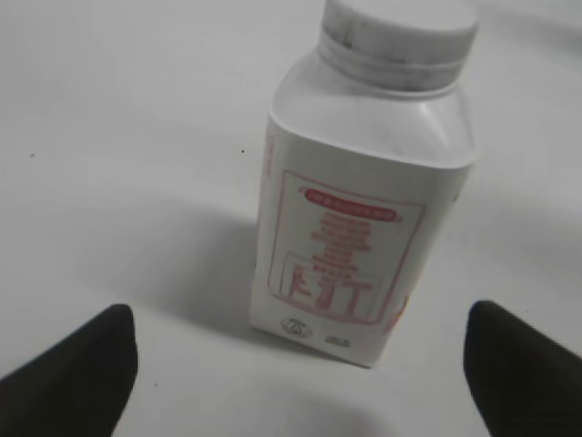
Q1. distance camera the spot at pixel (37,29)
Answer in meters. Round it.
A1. Maybe 0.31 meters.

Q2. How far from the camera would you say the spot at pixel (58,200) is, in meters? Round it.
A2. Approximately 0.20 meters.

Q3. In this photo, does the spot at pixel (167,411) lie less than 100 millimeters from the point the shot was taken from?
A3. No.

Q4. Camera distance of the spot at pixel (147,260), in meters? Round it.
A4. Approximately 0.19 meters.

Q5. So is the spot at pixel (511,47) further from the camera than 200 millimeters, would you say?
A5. Yes.

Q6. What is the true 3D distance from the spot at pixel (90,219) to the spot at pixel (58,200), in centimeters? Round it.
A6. About 2 centimeters.

